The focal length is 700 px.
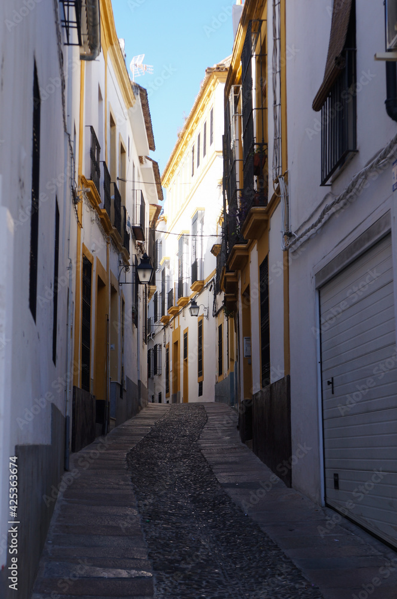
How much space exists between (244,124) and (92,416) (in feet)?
18.3

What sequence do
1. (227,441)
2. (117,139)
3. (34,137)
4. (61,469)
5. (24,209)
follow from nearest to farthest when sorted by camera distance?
(24,209) < (34,137) < (61,469) < (227,441) < (117,139)

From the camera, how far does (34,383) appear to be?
13.8 ft

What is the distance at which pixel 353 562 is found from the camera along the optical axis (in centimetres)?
486

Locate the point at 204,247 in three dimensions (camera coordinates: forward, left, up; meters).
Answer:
(24.08, -0.20, 1.78)

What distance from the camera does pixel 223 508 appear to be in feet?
22.4

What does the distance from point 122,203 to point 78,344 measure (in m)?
6.72

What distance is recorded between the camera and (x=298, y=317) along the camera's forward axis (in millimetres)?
7855

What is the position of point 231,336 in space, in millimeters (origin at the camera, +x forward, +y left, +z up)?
(18578, -864, -975)

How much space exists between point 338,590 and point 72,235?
5862 mm

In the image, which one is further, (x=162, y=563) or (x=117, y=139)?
(x=117, y=139)

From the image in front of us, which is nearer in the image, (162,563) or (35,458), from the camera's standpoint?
(35,458)

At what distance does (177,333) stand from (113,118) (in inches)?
605

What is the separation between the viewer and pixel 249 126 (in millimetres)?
11328

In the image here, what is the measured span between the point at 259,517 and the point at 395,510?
6.02 feet

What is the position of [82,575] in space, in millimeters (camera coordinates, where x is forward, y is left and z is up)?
(4562, 757, -1796)

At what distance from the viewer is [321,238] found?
22.9ft

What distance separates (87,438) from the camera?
1051 cm

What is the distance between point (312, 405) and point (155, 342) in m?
28.7

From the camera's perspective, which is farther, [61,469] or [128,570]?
[61,469]

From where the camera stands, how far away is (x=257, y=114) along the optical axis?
11320mm

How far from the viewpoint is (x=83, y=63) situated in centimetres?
1050

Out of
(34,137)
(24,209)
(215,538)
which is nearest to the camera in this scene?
(24,209)
